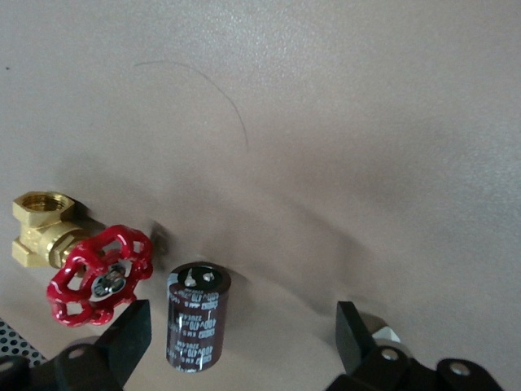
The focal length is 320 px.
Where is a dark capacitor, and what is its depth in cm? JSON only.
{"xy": [198, 326], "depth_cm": 14.5}
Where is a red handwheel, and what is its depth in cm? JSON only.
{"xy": [98, 272], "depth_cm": 13.2}
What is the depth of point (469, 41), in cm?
11.3
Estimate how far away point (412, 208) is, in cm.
13.4
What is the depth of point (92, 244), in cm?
13.4
